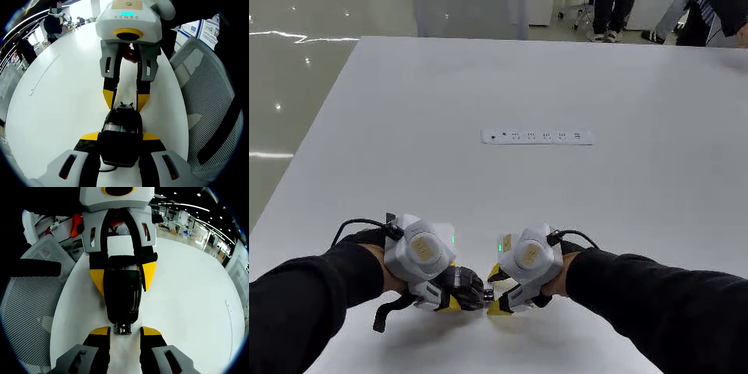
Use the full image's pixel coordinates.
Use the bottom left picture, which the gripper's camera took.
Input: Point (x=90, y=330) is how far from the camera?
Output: 5 inches
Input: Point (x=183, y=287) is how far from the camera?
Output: 7 inches
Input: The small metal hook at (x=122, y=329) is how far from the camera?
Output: 4 inches
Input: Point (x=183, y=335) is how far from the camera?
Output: 4 inches
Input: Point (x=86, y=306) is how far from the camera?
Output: 6 inches
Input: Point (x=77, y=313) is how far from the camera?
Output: 6 inches
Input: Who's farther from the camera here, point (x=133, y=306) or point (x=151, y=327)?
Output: point (x=151, y=327)
